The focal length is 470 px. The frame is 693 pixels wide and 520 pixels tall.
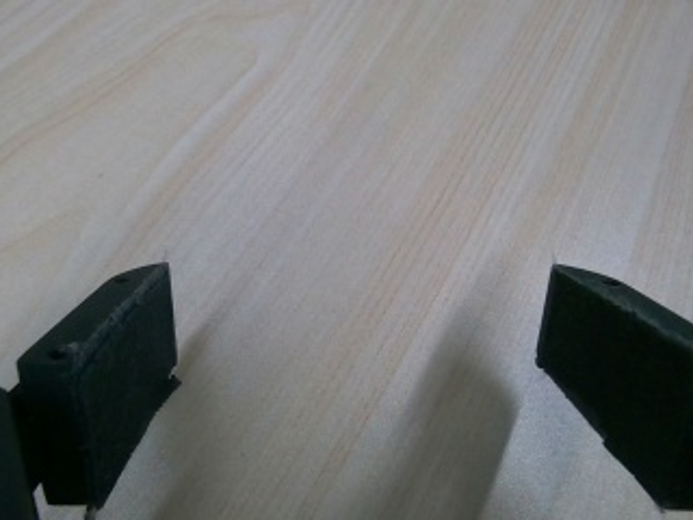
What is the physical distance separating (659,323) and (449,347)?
48 mm

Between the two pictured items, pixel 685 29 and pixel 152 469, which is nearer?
pixel 152 469

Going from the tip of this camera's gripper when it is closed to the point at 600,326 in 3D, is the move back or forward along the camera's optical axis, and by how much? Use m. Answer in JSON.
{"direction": "back", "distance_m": 0.031}

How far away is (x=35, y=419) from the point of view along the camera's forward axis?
0.199 ft

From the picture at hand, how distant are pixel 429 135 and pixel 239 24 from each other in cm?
7.4

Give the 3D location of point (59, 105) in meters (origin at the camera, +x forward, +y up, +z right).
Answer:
(0.130, 0.045, -0.084)

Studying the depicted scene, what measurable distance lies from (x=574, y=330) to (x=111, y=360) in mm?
79

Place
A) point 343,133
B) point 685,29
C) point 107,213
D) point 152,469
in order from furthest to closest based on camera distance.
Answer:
point 685,29
point 343,133
point 107,213
point 152,469

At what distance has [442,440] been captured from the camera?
0.104 m

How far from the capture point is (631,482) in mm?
106

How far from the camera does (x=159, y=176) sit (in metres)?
0.124

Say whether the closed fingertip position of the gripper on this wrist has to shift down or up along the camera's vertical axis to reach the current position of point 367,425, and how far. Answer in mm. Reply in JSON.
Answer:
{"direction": "down", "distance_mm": 30}

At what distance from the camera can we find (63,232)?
11.4 centimetres

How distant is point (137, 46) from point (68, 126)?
0.036m

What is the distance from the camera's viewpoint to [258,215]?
0.123 m

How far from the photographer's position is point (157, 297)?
0.082m

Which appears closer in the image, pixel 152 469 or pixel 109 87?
pixel 152 469

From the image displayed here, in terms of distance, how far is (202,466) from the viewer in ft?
0.315

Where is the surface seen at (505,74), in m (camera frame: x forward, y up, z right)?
(0.156, 0.060, 0.052)

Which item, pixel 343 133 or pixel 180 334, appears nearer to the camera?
pixel 180 334

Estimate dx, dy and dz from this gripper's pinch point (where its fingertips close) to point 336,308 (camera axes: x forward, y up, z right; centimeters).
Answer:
(0.1, -0.5, -0.5)

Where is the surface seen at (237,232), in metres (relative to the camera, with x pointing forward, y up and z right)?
(0.120, 0.007, -0.028)

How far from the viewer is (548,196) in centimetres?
13.6

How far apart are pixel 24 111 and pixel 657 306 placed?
0.521ft

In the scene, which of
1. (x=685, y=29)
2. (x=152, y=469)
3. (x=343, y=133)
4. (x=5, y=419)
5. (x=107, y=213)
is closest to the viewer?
(x=5, y=419)

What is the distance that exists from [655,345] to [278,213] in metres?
0.086

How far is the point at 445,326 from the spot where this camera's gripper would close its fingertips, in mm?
23
